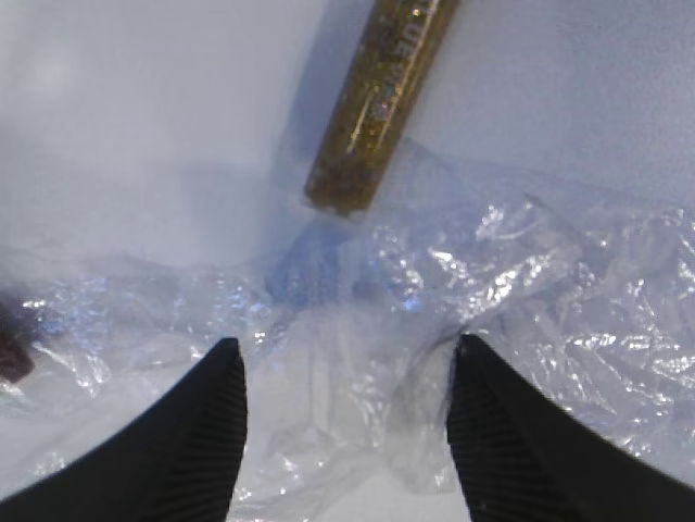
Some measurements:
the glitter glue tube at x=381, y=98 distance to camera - 99 mm
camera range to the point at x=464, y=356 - 106 mm
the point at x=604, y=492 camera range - 64 mm
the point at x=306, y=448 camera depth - 149 mm
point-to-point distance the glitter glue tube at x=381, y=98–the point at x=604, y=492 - 71 mm
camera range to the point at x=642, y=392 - 143 mm
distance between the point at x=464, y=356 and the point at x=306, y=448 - 66 mm
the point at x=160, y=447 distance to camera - 76 mm
